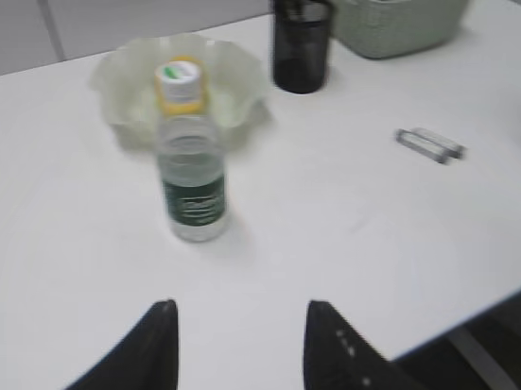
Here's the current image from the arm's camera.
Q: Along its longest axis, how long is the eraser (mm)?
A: 75
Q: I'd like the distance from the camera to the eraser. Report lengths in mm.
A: 545
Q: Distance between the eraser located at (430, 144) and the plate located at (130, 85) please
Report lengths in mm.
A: 372
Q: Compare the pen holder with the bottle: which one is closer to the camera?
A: bottle
